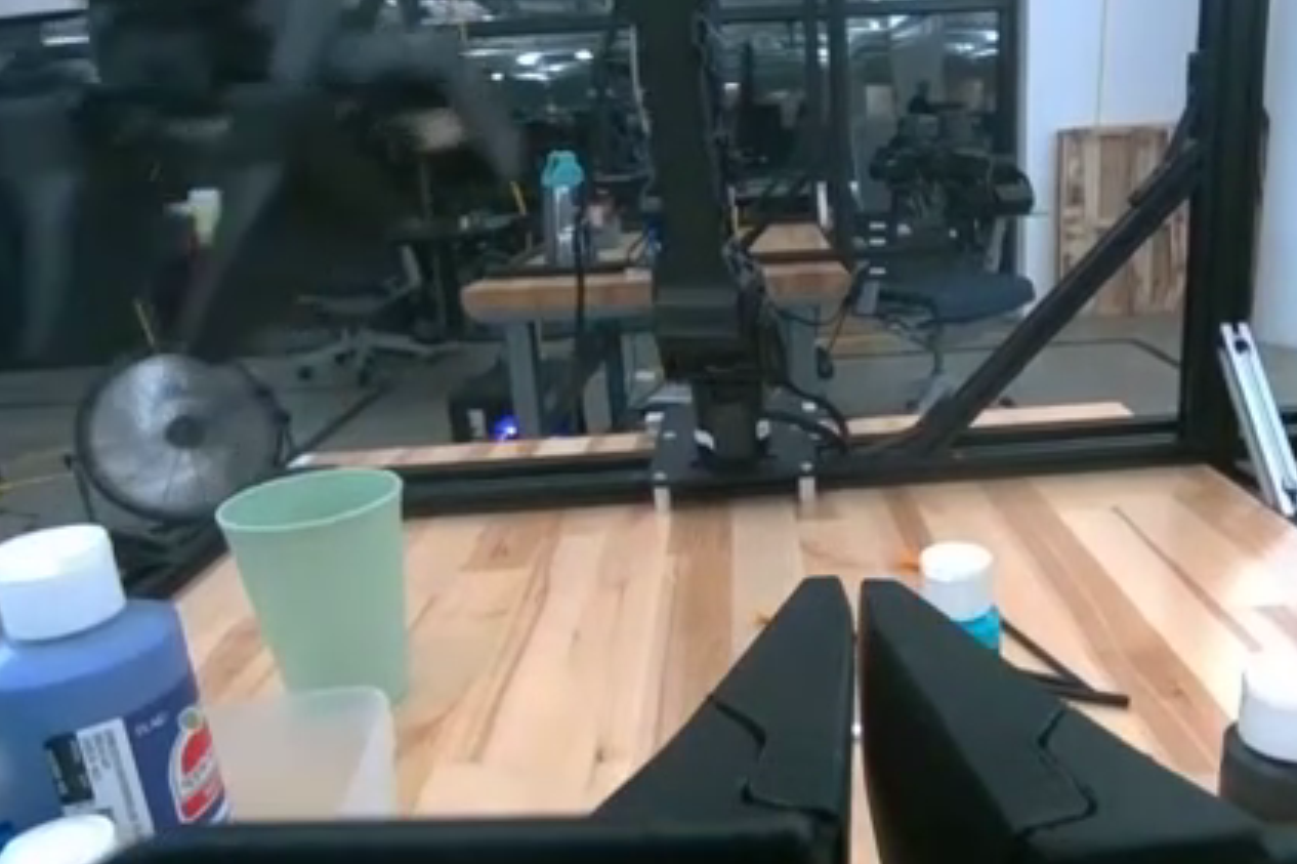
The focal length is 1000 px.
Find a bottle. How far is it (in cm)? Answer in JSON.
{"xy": [84, 684], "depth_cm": 25.3}
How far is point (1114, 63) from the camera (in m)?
3.823
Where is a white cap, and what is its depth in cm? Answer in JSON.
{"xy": [50, 567], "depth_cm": 26.0}
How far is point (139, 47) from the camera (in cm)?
28.9
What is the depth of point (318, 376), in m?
4.055
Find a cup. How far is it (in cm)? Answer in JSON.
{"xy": [302, 582], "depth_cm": 45.5}
